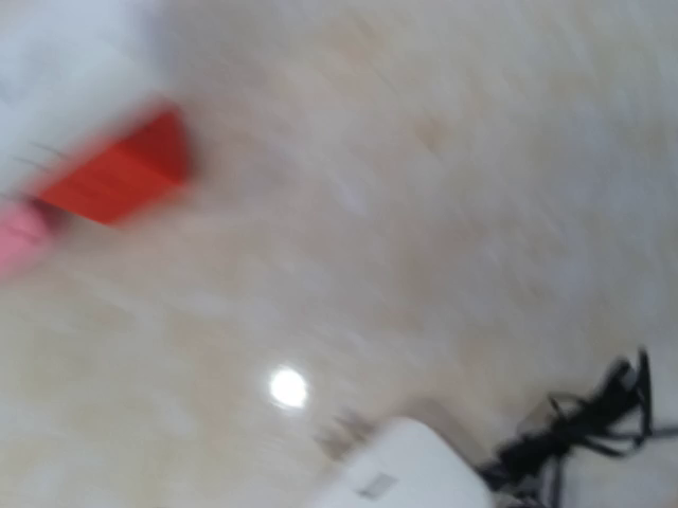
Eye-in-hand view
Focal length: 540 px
<question>Camera-to-pixel <464, 364> range (millimeters)? Roughly is fine. Don't use digits.</question>
<answer>two hundred twenty-nine millimetres</answer>
<question>Judging by depth only, is pixel <358, 398> nearer to the viewer than pixel <84, 218>? (yes/no)</question>
<answer>yes</answer>
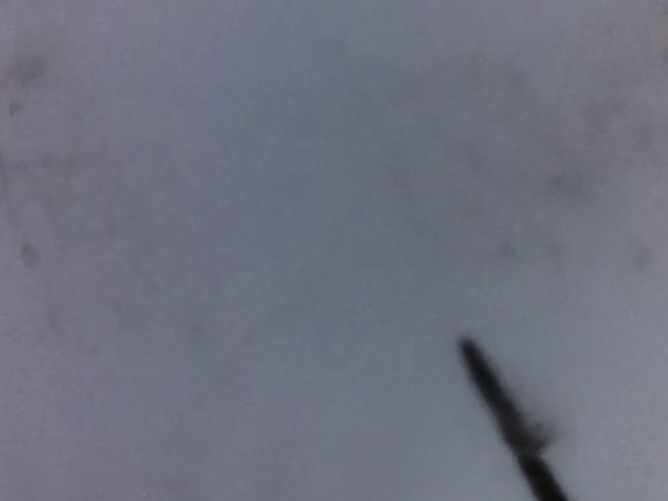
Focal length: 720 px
<question>Camera-to-pixel <589, 293> range (millimeters)? Roughly is fine. Don't use digits.</question>
<answer>thirty-seven millimetres</answer>
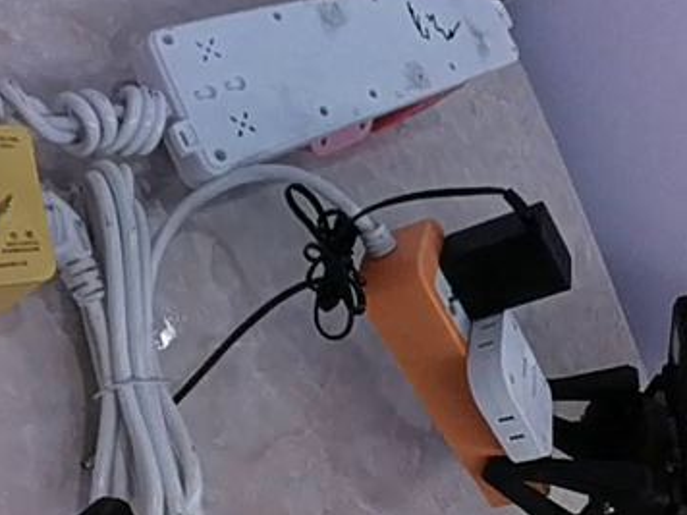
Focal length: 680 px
<question>Camera-to-pixel <412, 469> range (millimeters)? Roughly is fine. Don't use digits.</question>
<answer>four hundred eight millimetres</answer>
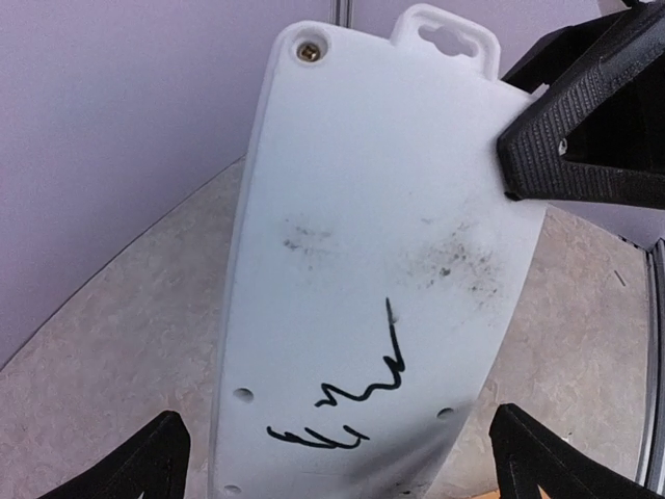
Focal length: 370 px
<question>Camera-to-pixel <502, 469> range (millimeters)? Roughly is fine. Don't use digits.</question>
<answer>eighty-four millimetres</answer>
